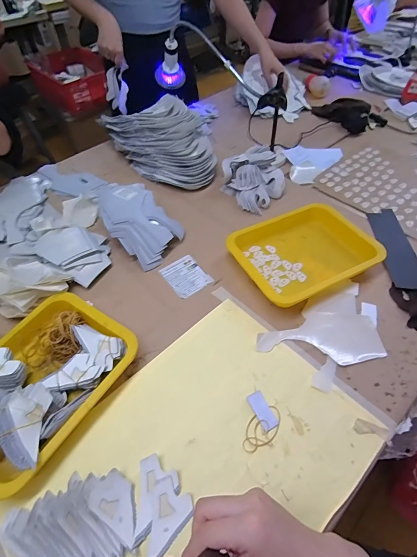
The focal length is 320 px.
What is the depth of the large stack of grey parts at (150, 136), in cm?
85.4
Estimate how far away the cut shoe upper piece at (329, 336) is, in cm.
53.3
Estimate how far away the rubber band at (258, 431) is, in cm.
44.7
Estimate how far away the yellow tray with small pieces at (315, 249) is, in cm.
63.0
